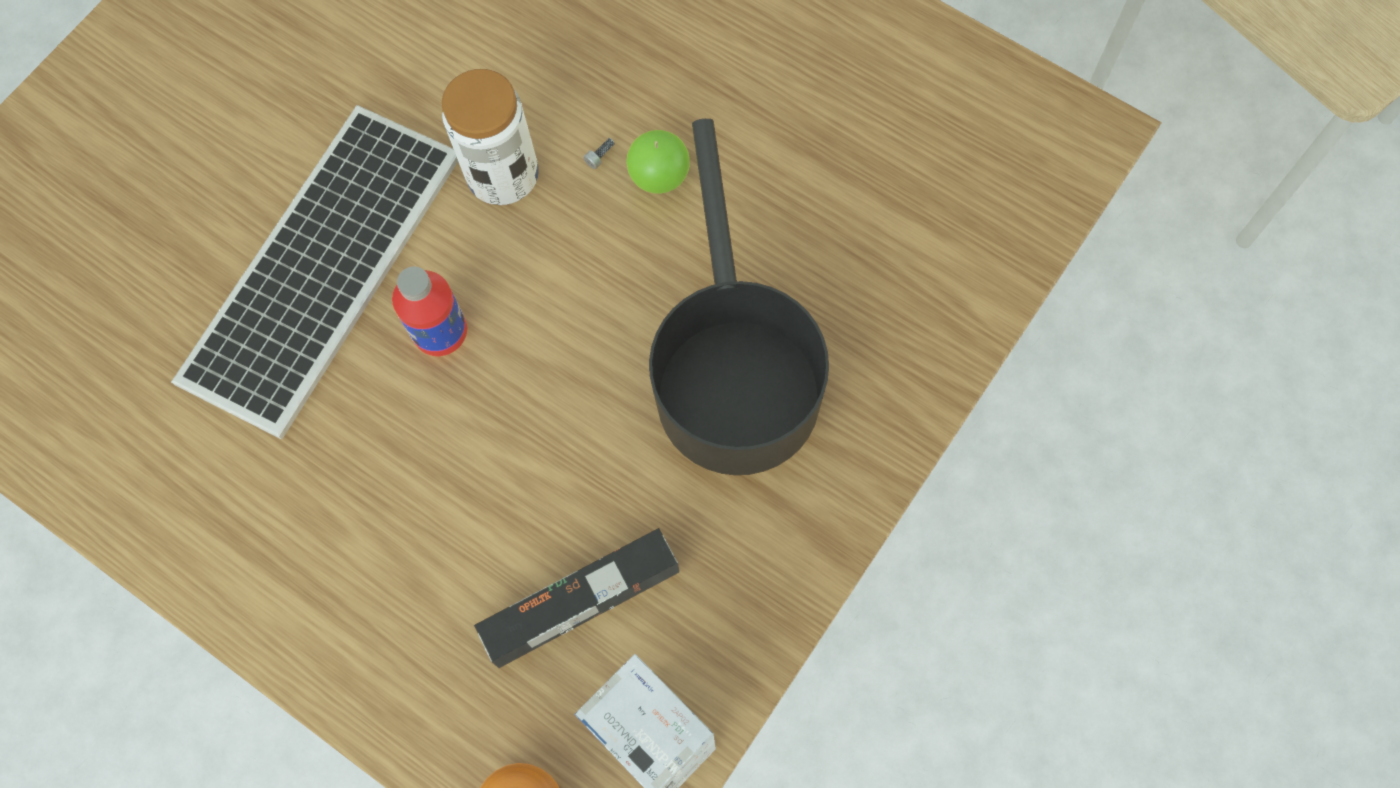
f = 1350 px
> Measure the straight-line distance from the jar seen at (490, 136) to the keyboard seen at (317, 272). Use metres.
0.25
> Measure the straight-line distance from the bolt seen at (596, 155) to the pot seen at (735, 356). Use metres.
0.27
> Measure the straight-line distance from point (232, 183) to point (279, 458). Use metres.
0.32
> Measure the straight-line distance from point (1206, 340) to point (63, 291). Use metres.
1.80
